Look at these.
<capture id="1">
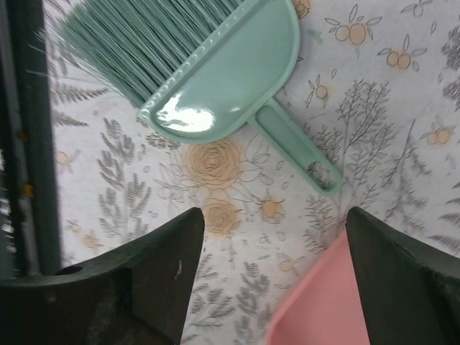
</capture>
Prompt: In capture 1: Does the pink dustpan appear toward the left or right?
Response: Right.

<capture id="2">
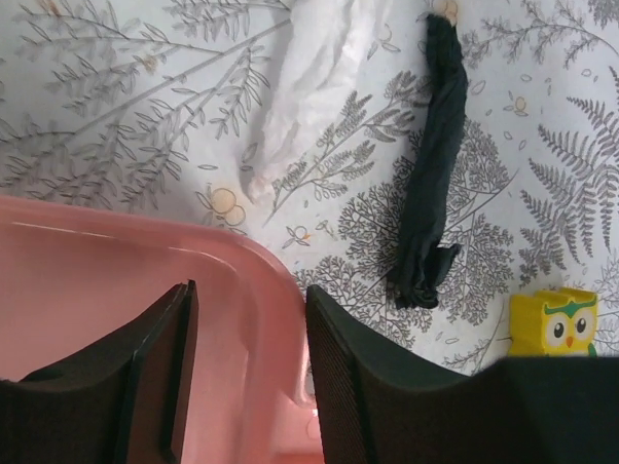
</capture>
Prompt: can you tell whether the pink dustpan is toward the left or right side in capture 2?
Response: Left.

